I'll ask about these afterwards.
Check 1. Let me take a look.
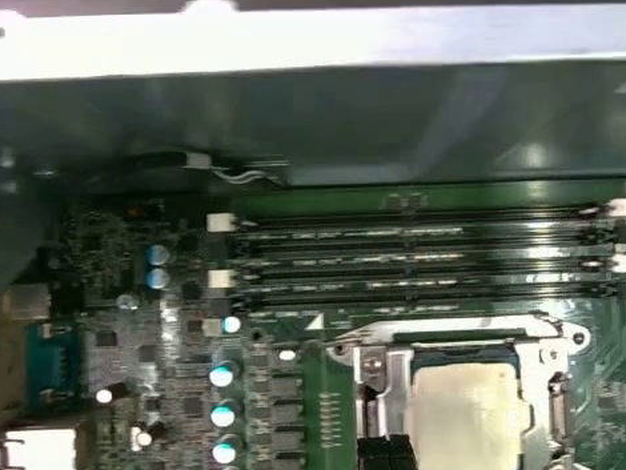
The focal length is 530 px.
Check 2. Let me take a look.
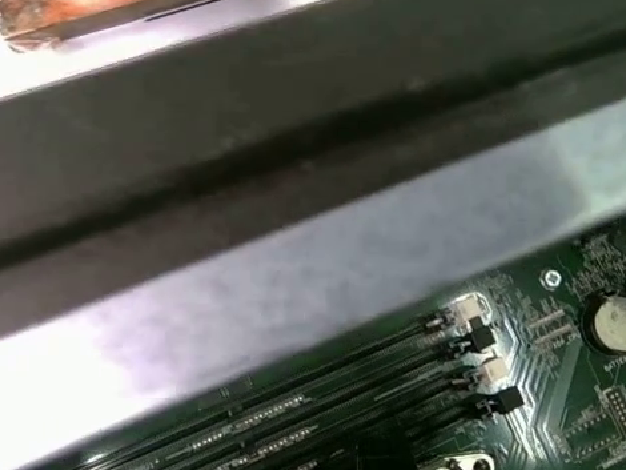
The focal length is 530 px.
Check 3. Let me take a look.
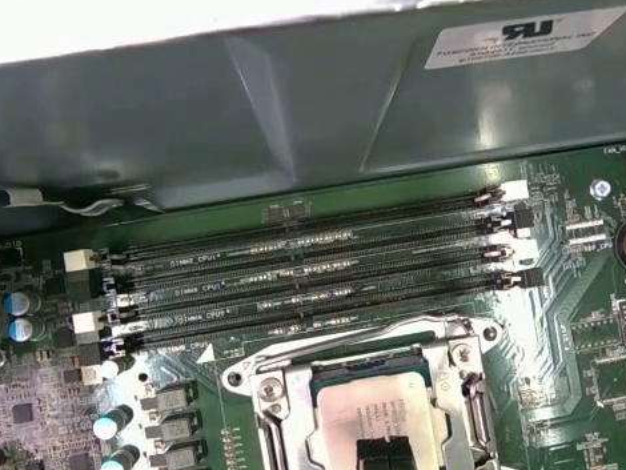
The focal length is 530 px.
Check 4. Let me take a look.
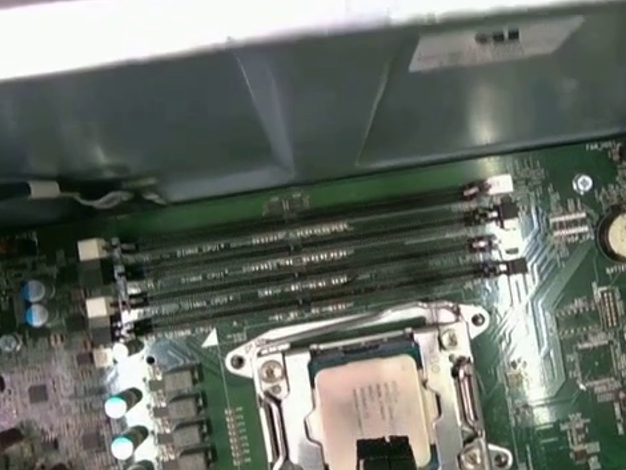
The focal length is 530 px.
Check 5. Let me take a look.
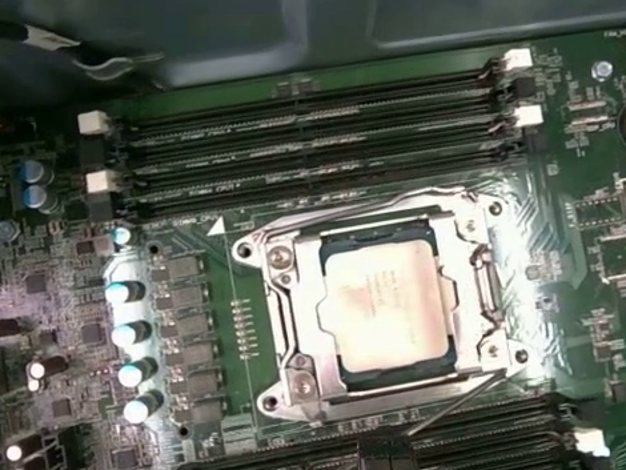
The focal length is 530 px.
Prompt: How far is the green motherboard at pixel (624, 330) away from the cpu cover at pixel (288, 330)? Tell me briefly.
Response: approx 12.7cm

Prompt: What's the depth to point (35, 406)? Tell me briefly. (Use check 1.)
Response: Approximately 19.8cm.

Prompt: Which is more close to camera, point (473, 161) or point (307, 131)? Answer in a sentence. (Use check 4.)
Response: It looks like point (307, 131) is nearer.

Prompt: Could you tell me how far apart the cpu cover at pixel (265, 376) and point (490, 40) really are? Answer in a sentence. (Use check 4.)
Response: That's roughly 14.2cm.

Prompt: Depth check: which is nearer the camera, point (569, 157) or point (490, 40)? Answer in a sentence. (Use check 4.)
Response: Point (490, 40) is nearer.

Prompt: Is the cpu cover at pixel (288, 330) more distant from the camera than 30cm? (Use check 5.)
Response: No

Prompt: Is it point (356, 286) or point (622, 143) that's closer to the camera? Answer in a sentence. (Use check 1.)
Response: That would be point (622, 143).

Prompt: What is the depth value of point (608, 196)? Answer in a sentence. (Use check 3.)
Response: The depth is 19.4cm.

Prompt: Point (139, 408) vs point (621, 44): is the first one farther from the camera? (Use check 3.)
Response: Yes

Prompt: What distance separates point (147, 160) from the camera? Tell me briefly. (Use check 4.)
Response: Depth: 15.8cm.

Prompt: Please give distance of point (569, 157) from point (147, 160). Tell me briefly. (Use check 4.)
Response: Close to 15.9cm.

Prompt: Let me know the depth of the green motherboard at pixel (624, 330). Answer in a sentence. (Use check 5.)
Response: I'd estimate 19.1cm.

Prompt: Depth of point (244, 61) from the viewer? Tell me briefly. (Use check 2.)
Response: Maybe 3.0cm.

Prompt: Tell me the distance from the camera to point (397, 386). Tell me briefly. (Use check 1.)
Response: 19.6cm, roughly.

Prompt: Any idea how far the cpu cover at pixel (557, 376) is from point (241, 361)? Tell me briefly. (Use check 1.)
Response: Just about 12.2cm.

